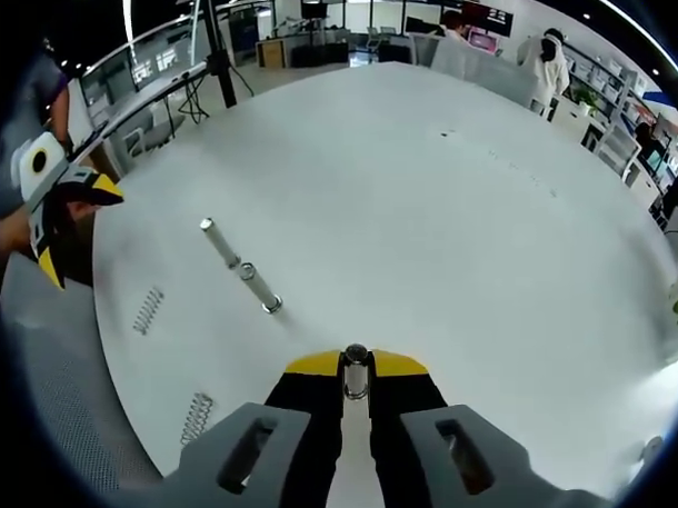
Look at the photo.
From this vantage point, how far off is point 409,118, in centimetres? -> 37.8 cm
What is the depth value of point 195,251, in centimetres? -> 22.0 cm
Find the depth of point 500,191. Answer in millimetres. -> 255 mm
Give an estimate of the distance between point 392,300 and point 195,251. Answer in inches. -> 8.1 in
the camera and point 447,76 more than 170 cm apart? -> nope
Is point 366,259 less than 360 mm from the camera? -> yep
